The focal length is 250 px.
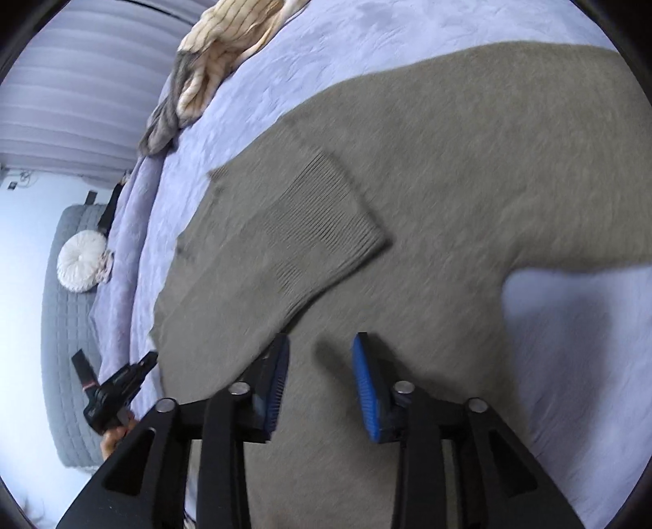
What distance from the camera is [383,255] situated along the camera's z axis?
11.8 cm

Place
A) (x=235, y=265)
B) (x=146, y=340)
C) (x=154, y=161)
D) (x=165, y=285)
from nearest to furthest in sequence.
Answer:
1. (x=235, y=265)
2. (x=165, y=285)
3. (x=146, y=340)
4. (x=154, y=161)

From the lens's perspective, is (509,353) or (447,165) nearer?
(509,353)

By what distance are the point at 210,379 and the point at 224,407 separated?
6.69 inches

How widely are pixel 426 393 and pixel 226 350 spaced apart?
166 millimetres

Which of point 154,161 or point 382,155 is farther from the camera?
point 154,161

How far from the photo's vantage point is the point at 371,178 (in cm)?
12.6

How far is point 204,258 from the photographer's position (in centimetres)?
25.2

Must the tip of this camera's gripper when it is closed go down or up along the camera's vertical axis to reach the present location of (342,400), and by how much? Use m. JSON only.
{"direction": "down", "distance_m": 0.030}

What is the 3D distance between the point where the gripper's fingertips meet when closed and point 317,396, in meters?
0.032

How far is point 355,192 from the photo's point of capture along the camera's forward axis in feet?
0.434

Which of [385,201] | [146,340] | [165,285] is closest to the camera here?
[385,201]

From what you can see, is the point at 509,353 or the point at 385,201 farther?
the point at 385,201

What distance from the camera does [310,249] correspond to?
147 millimetres

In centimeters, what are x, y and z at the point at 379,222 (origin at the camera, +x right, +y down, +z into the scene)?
(3.0, -2.7, 12.1)

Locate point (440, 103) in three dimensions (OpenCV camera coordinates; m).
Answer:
(0.067, -0.096, 0.101)

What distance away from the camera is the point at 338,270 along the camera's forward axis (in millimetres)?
133

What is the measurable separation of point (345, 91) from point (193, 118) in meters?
0.368

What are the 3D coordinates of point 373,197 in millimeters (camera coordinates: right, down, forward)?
(28, -42, 125)

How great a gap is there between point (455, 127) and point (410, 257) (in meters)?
0.074

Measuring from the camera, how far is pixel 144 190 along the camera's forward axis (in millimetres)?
499

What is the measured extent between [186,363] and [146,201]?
1.585 ft

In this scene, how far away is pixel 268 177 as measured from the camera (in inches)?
7.29

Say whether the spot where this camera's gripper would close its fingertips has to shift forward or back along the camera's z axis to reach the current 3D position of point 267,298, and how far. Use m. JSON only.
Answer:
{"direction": "forward", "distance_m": 0.036}

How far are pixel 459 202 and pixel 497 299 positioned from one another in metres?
0.046

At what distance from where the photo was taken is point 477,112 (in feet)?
0.296

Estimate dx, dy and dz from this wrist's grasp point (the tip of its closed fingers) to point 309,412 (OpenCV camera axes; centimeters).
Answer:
(-0.7, 4.5, 0.5)
